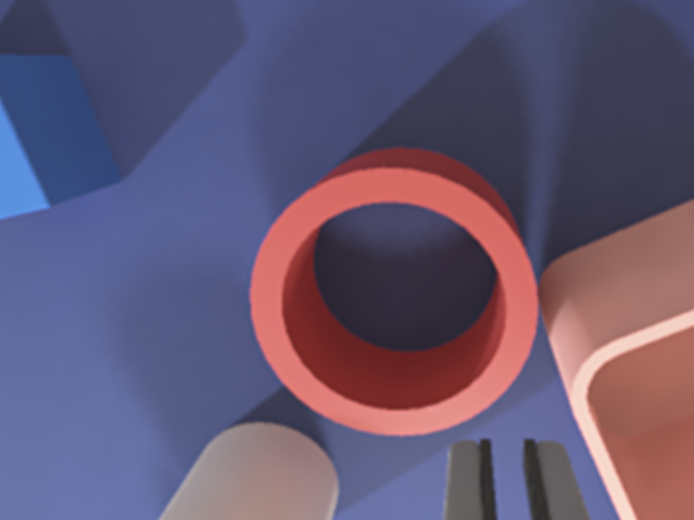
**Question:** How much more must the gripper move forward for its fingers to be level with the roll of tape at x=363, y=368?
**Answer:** 0.103 metres

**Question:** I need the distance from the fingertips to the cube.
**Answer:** 0.178 metres

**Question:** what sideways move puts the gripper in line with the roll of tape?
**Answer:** left by 0.048 metres

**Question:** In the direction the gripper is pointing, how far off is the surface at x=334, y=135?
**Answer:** 0.126 metres

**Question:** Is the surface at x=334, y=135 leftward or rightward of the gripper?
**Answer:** left

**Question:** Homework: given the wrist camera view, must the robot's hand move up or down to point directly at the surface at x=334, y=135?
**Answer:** up

